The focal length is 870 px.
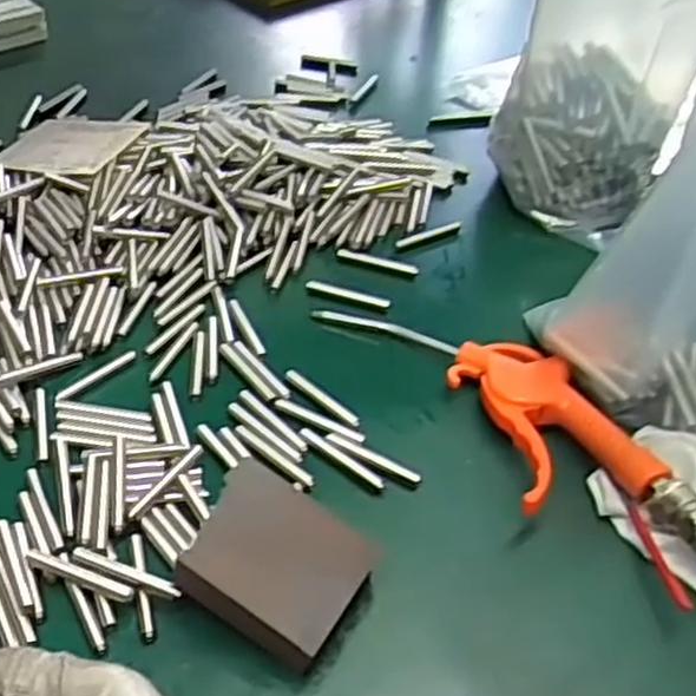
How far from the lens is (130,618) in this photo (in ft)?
1.314

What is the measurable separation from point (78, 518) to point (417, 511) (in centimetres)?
17.9

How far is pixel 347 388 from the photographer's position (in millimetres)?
536

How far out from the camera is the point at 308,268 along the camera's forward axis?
62.7cm

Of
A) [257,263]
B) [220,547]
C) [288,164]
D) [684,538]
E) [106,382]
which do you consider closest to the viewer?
[220,547]

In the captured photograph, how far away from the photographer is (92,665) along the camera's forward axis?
292mm

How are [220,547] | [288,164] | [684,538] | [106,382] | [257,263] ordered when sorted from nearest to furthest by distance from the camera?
[220,547] → [684,538] → [106,382] → [257,263] → [288,164]

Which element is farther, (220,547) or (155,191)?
(155,191)

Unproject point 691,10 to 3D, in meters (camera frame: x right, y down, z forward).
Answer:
(0.226, -0.224, 0.621)

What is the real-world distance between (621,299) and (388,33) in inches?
35.09

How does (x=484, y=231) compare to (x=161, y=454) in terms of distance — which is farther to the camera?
(x=484, y=231)

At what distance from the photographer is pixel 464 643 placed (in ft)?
1.385

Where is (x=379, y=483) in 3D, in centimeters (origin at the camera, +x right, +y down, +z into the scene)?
(1.6, 7.4, 47.5)

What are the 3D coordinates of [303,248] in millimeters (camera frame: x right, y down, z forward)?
(-33, -72, 638)

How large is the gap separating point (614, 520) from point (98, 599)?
0.270 metres

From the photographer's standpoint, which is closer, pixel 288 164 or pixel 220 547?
pixel 220 547

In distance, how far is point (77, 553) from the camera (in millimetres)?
414

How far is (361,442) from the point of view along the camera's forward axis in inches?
19.45

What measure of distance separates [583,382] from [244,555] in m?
0.243

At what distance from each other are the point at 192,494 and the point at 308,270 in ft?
0.741

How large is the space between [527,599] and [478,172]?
0.429m

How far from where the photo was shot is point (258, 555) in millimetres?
397

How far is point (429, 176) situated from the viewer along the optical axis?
726 mm
